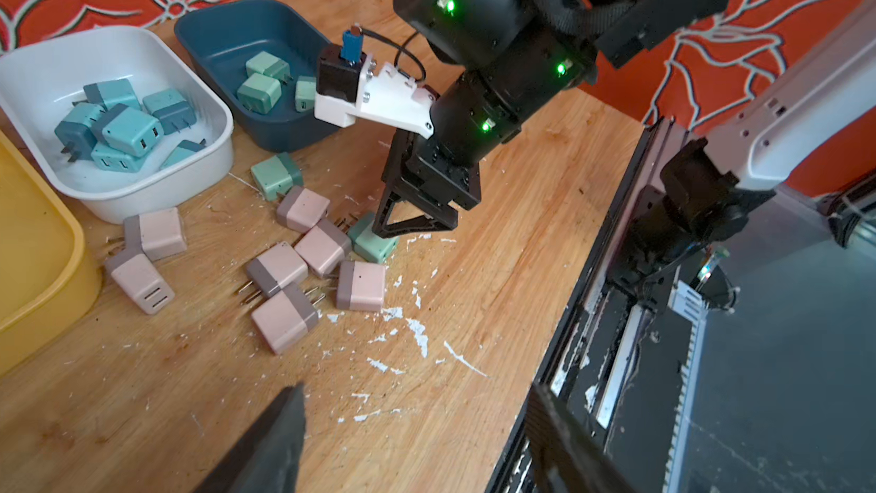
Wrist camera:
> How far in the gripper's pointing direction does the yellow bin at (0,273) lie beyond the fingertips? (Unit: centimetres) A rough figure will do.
19 centimetres
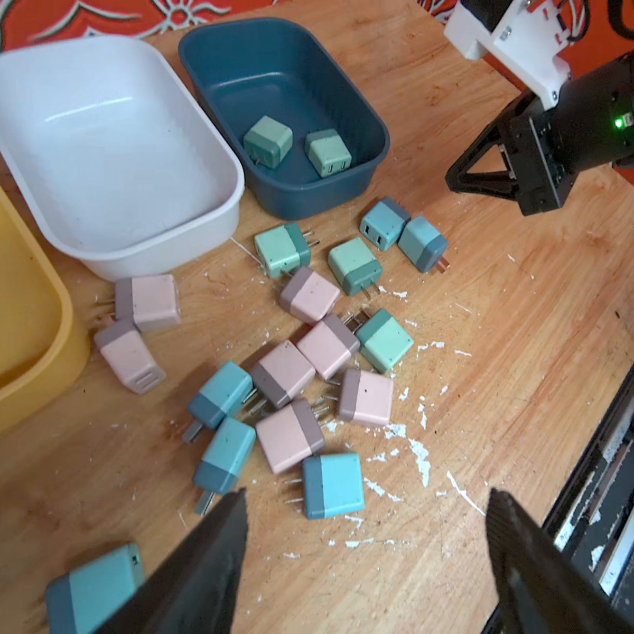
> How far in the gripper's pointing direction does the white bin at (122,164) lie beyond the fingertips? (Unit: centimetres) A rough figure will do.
34 centimetres
